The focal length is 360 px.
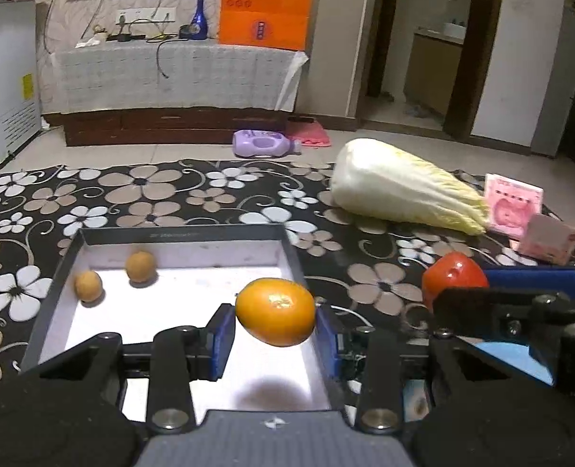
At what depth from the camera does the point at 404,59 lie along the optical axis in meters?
3.15

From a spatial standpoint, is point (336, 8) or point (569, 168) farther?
point (569, 168)

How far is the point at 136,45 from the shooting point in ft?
4.50

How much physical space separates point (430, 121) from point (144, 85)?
2.40 metres

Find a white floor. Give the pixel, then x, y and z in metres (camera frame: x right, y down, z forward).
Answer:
[190, 292], at (-0.077, 0.047, 0.271)

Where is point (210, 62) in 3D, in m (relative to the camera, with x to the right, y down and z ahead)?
(-0.345, -0.783, 1.464)

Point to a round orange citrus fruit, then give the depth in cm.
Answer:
[276, 312], 13.9 cm

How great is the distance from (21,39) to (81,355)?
2044mm

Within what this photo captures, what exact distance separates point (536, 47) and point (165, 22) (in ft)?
9.09

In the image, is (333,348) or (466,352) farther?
(333,348)

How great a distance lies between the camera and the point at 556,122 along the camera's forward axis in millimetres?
2558

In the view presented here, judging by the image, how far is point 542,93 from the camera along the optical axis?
2.34 meters

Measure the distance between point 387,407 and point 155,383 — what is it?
5.0 centimetres

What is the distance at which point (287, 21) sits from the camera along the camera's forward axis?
1418 millimetres

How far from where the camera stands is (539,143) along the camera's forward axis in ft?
8.72

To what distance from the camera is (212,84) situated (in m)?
1.53

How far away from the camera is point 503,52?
6.810 feet

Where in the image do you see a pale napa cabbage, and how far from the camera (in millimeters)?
[405,191], 368 millimeters

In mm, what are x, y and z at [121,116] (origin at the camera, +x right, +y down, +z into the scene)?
(-808, -569, 1532)

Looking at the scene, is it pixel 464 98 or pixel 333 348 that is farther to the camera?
pixel 464 98
